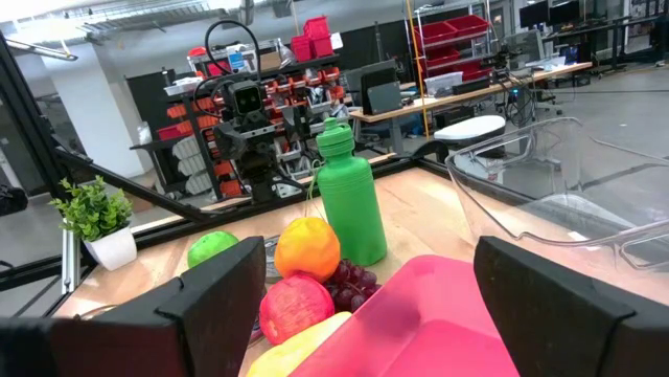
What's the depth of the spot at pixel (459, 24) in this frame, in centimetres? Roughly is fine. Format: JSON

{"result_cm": 367}

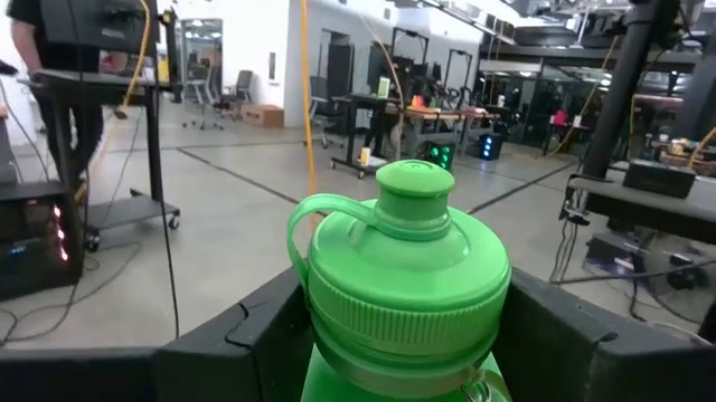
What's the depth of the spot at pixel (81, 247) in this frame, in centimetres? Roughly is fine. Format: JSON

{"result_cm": 182}

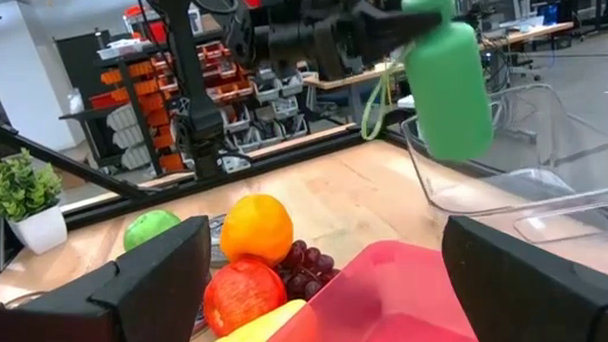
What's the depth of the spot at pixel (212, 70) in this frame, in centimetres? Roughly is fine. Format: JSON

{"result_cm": 232}

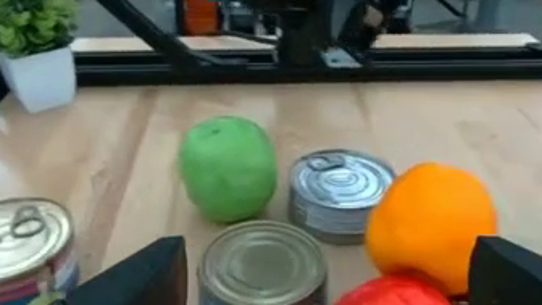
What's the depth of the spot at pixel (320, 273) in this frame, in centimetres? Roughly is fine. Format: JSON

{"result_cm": 31}

